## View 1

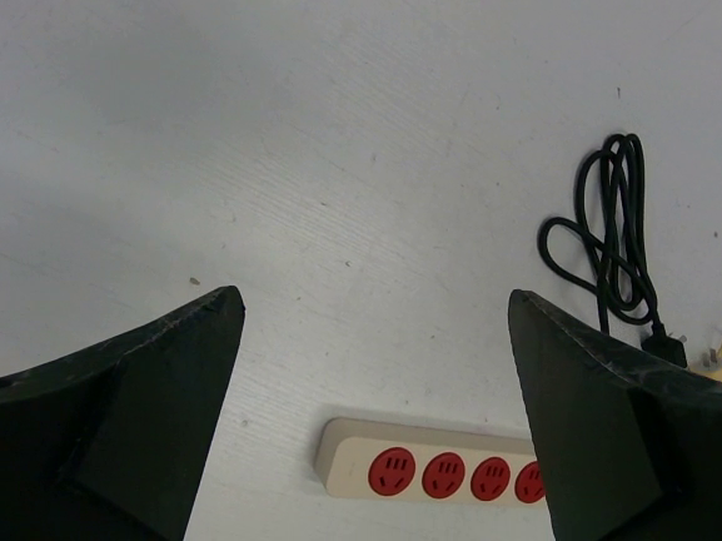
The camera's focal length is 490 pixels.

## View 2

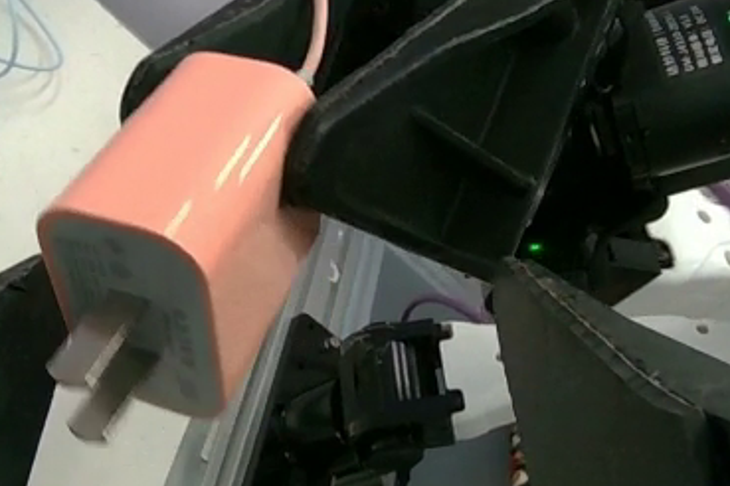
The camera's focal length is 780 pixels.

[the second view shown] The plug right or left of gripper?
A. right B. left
B. left
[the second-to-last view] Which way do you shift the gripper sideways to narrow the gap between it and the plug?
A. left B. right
B. right
